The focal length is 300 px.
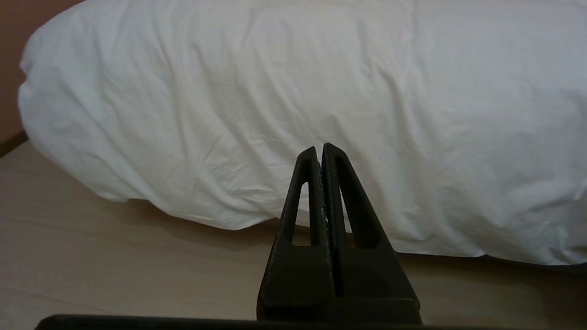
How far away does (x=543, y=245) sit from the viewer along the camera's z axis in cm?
54.0

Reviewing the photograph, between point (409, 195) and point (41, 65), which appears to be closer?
point (409, 195)

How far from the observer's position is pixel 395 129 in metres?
0.484

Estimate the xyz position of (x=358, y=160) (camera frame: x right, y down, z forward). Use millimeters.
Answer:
(107, -14, 505)

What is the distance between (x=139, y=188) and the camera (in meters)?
0.640

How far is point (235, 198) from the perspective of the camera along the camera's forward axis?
61.3cm

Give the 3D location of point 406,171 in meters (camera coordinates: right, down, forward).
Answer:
(0.187, 0.004, 0.504)

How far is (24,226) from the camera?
3.035ft

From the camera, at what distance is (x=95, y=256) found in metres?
0.844

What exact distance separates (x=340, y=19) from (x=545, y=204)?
45.5cm

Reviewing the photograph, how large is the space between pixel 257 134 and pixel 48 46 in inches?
18.14

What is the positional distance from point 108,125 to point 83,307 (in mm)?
477

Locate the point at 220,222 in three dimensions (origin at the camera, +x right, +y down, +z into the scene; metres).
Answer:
(-0.160, 0.114, 0.641)

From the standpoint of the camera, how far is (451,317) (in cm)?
71.9

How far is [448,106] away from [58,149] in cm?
77.6

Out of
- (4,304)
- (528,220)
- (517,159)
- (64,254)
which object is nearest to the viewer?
(517,159)

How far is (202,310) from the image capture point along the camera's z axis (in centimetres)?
73.6

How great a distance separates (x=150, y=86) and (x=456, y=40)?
0.545 metres

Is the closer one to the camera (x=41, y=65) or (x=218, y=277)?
(x=41, y=65)

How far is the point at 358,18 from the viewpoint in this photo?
525 millimetres

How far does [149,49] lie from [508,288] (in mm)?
997

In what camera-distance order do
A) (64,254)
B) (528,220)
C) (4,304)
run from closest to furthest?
(528,220)
(4,304)
(64,254)

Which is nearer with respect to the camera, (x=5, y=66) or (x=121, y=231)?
(x=121, y=231)
